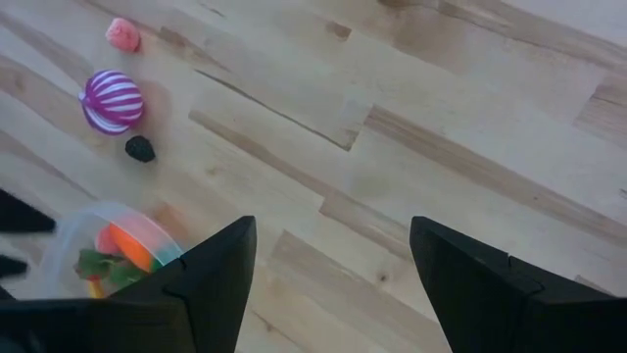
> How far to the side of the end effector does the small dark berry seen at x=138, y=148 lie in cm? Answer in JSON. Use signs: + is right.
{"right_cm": -17.8}
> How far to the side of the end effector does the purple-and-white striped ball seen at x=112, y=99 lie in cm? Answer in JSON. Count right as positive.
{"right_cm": -18.7}
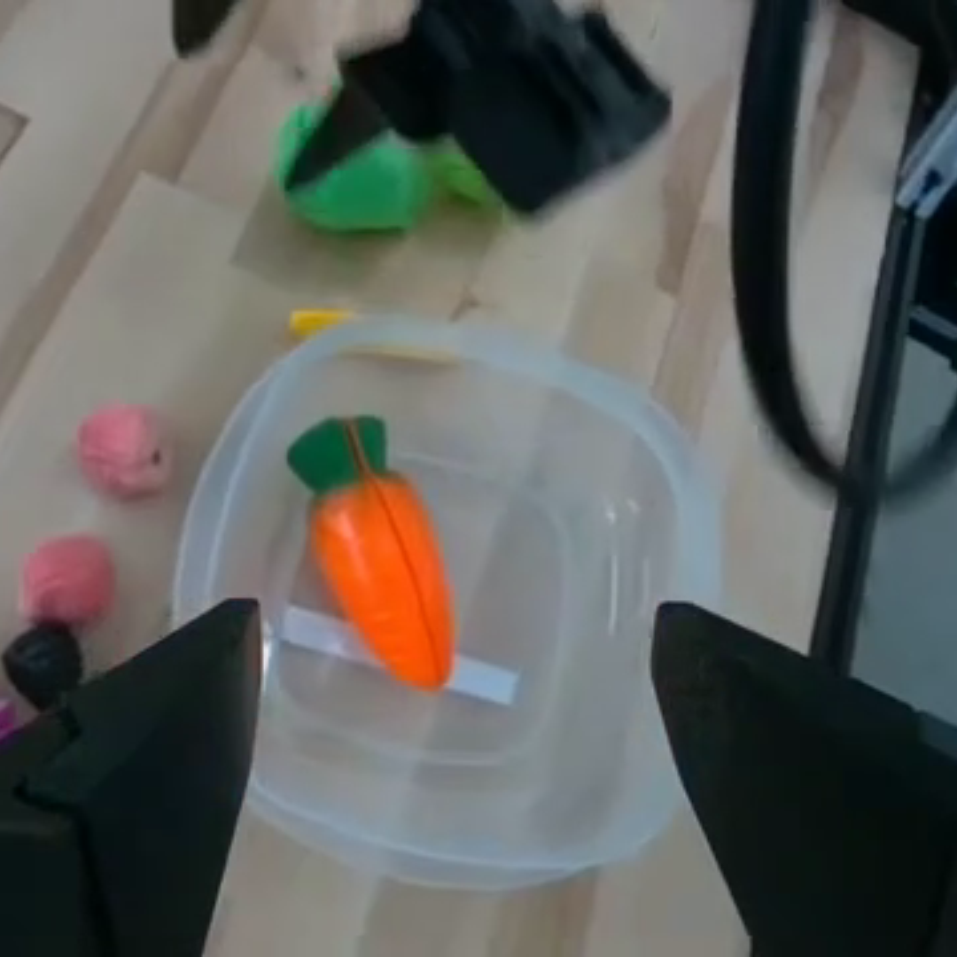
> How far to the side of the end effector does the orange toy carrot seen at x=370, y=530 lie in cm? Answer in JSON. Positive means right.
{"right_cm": -1.4}
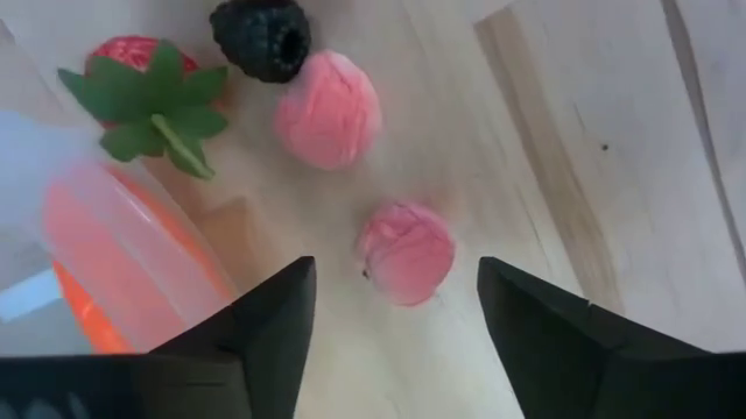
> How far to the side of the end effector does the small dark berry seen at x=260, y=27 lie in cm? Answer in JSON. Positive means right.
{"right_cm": -3.9}
